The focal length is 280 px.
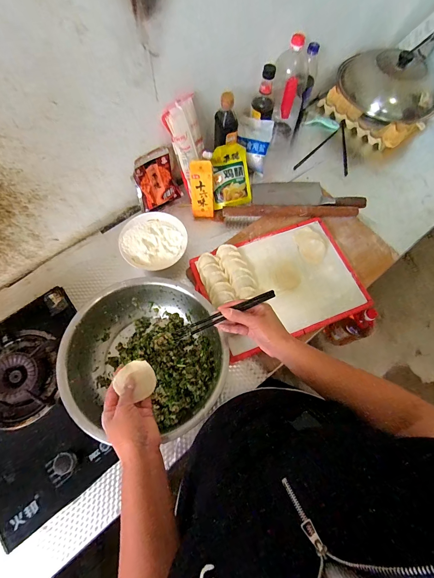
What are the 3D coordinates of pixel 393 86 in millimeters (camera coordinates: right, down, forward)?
(548, -628, 878)

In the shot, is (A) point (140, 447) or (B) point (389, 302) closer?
(A) point (140, 447)

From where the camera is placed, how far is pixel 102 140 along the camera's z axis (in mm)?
598

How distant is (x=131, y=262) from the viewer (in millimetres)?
711

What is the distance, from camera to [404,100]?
34.55 inches

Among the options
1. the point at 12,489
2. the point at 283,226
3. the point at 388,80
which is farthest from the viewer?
the point at 388,80

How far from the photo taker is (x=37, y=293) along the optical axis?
725mm

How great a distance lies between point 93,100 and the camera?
53.1 centimetres

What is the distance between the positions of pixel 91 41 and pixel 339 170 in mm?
739

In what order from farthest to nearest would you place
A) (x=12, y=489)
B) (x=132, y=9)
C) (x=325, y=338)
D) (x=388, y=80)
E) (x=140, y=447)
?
1. (x=325, y=338)
2. (x=388, y=80)
3. (x=12, y=489)
4. (x=132, y=9)
5. (x=140, y=447)

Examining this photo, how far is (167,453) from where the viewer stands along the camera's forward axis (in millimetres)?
598

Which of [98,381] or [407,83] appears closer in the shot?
[98,381]

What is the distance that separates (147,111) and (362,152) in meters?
0.718

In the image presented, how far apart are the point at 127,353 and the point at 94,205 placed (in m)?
0.390

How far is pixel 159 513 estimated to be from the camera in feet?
1.206

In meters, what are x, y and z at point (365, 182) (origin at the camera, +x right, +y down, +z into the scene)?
(0.464, -0.332, 0.884)

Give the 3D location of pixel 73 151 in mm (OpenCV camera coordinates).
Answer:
(-292, -281, 576)

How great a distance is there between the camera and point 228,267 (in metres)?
0.707

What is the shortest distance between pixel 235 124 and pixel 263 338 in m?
0.539

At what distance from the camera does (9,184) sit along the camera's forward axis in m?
0.551

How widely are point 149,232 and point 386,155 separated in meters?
0.811

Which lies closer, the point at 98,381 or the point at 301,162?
the point at 98,381

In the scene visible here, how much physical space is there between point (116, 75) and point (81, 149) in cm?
15.6
